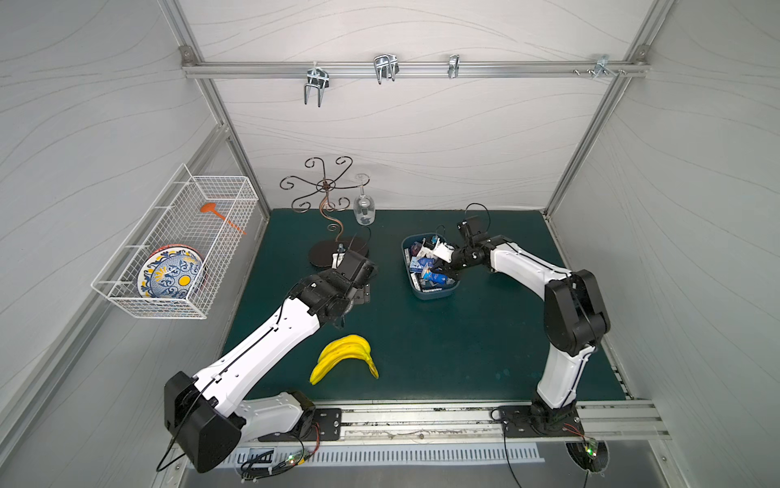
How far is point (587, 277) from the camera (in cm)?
53.0
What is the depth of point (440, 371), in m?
0.834
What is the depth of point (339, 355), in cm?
80.7
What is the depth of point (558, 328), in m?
0.506
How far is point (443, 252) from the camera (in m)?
0.843
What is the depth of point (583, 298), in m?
0.549
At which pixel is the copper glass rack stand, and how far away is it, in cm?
(328, 186), 86.7 cm
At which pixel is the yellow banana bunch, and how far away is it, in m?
(351, 346), 0.822 m
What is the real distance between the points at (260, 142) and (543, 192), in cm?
108.7
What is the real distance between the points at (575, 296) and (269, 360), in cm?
54.8
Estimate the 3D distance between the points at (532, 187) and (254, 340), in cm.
111.0
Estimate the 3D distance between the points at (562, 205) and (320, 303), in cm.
109.4
